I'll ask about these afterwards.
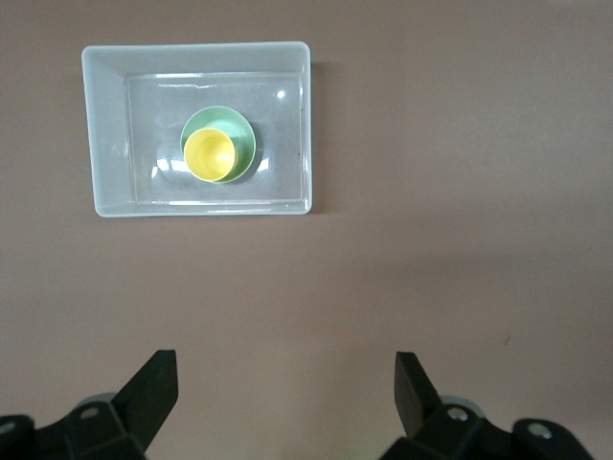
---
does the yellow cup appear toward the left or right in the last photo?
Left.
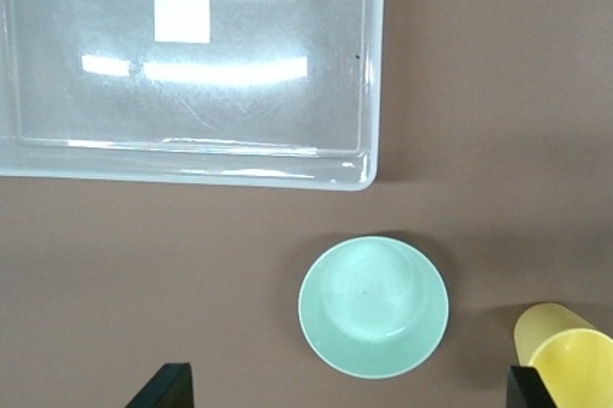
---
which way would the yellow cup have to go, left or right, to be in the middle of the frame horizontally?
Left.
